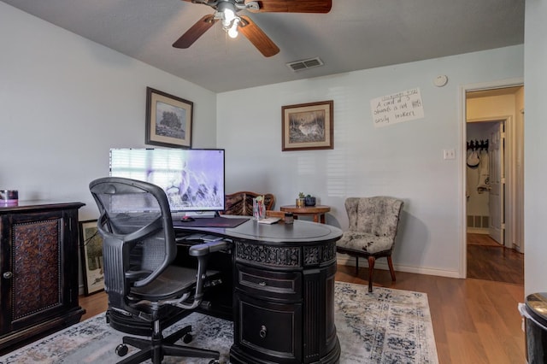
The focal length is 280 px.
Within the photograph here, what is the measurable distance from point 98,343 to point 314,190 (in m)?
2.76

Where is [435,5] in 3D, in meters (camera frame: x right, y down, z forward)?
(1.25, -1.37, 2.19)

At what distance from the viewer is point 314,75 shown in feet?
12.1

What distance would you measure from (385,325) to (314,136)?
7.90ft

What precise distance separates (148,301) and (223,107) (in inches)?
137

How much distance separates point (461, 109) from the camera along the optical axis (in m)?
3.08

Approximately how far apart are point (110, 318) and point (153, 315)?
957 millimetres

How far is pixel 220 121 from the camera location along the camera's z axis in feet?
14.7

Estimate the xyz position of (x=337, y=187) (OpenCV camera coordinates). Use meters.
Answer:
(0.83, 0.07, 3.68)

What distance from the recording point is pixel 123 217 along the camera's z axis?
1.50 meters

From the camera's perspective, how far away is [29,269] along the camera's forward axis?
1.92m

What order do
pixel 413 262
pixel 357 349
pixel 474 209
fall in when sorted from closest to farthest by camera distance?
pixel 357 349 → pixel 413 262 → pixel 474 209

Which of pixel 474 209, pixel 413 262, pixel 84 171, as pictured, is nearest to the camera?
pixel 84 171

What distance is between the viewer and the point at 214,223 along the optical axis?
2012 millimetres

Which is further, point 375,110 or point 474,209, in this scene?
point 474,209

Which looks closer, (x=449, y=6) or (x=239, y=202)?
(x=449, y=6)

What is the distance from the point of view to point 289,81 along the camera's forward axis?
393cm

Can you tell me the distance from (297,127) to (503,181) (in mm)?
3587

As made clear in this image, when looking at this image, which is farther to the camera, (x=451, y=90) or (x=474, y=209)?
(x=474, y=209)

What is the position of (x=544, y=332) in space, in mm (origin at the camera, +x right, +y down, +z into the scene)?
(859, 479, 899)

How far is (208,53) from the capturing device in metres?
3.05

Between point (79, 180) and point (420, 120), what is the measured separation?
3666 mm

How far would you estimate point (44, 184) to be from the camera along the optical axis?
2.45 m
